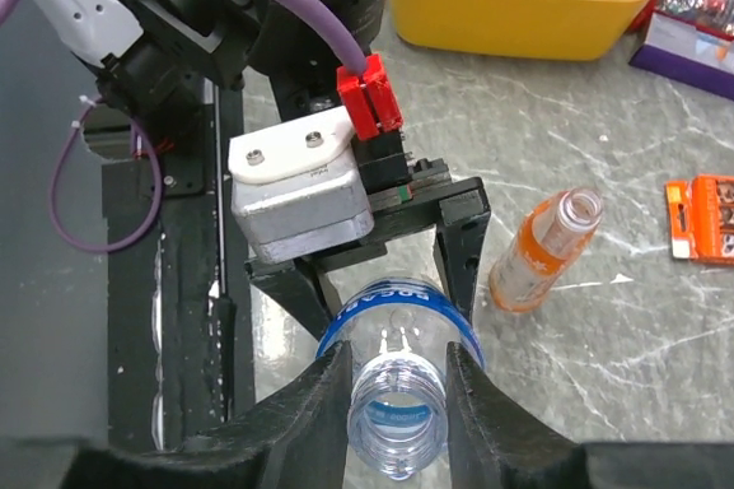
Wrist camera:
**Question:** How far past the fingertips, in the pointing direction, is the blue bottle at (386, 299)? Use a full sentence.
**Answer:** The along-axis distance from the fingertips to the blue bottle at (386, 299) works out to 1.0 inches.

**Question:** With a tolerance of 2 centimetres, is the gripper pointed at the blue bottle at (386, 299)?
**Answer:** yes

